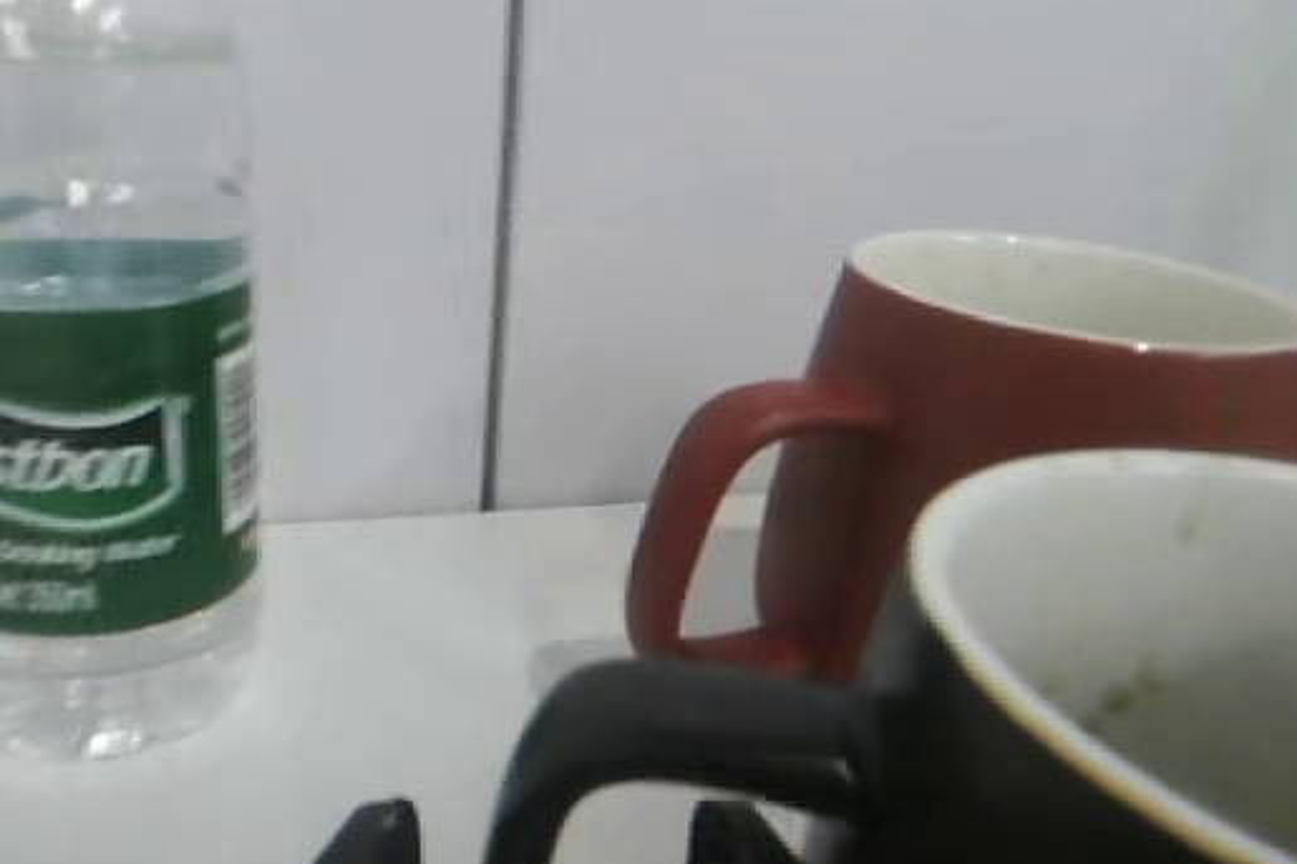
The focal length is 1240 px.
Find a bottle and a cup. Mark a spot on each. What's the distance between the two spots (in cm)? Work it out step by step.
Bottle: pixel (39, 152), depth: about 17.5 cm
Cup: pixel (973, 353), depth: about 19.3 cm
Offset across the image: about 14.0 cm
Depth offset = 19.3 - 17.5 = 1.8 cm
Distance = sqrt(offset across the image^2 + depth offset^2) = sqrt(14.0^2 + 1.8^2) = 14.1 cm
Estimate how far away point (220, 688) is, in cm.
22.4
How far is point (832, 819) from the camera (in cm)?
10.5
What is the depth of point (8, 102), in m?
0.173
